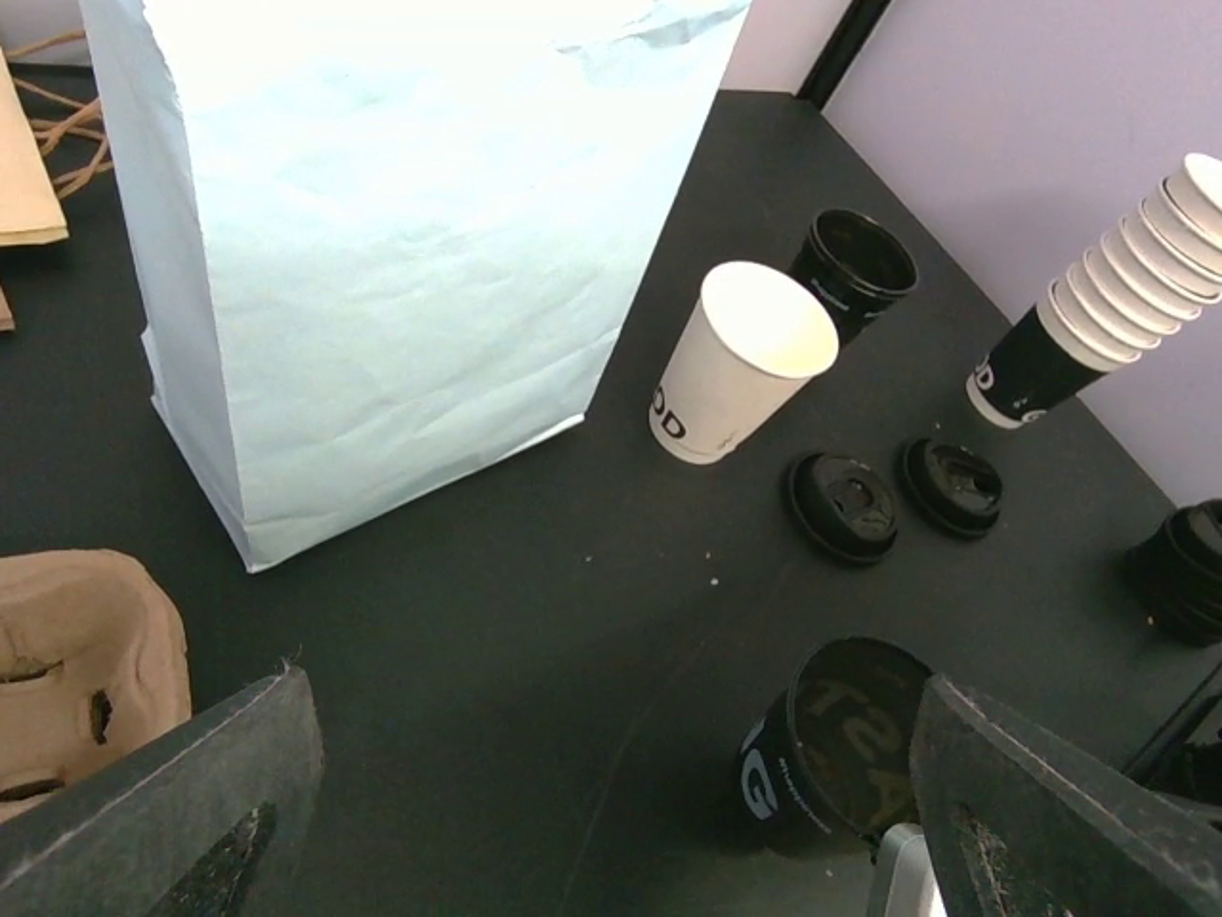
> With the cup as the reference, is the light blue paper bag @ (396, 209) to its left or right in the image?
Left
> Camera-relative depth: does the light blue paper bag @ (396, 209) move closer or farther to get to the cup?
Farther
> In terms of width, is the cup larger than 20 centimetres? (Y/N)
N
